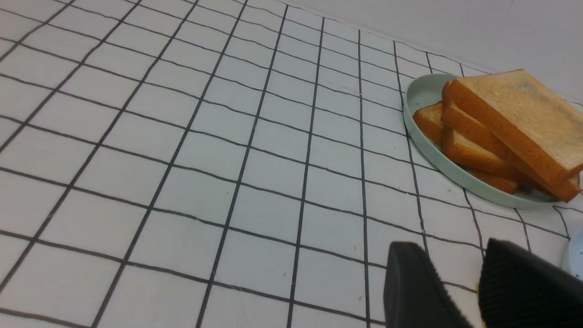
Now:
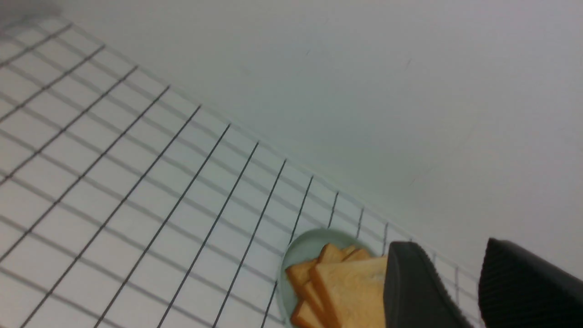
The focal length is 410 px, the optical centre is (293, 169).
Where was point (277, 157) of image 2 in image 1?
[347, 33]
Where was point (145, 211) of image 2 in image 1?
[238, 88]
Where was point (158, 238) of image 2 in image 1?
[263, 110]
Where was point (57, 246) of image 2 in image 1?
[160, 126]
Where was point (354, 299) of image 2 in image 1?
[514, 107]
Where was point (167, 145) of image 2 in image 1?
[232, 35]
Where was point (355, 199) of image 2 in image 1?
[446, 58]
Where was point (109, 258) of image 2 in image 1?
[221, 131]
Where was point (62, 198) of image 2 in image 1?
[147, 87]
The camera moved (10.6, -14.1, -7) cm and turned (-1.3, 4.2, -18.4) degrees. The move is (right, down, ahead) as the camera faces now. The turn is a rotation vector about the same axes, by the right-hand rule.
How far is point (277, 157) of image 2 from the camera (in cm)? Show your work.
Same point in image 1: (347, 33)
Lens distortion: small
Without the rotation = (347, 33) rotated by (1.3, -4.2, 18.4) degrees = (359, 43)
Shift in y = 43 - 157 = -114 px
Pixels from centre = 43 - 169 = -126 px
Depth = (focal length * move down - pixels from centre * move ahead) / shift = (410 * (-14.1) - (-126) * (-7)) / (-114) = (-5781 - 882) / (-114) = -6663 / (-114) = 58.4 cm
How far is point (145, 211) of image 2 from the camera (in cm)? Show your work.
Same point in image 1: (238, 88)
Lens distortion: small
Without the rotation = (238, 88) rotated by (1.3, -4.2, 18.4) degrees = (238, 59)
Shift in y = 59 - 211 = -152 px
Pixels from centre = 59 - 169 = -110 px
Depth = (focal length * move down - pixels from centre * move ahead) / shift = (410 * (-14.1) - (-110) * (-7)) / (-152) = (-5781 - 770) / (-152) = -6551 / (-152) = 43.1 cm
